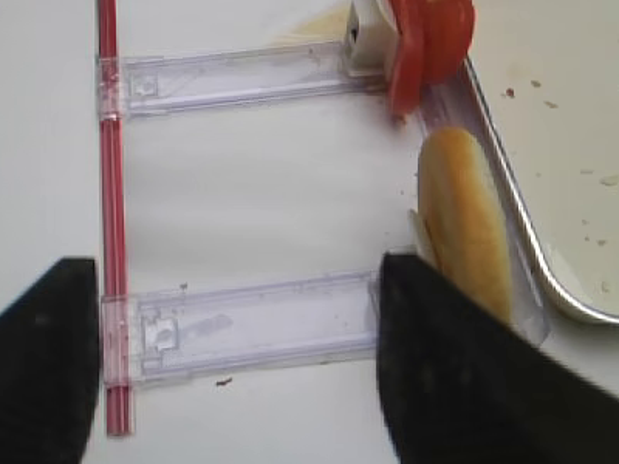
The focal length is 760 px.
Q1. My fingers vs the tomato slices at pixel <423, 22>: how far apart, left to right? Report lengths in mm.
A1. 92 millimetres right

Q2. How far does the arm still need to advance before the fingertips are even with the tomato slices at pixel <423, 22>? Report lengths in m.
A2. 0.258 metres

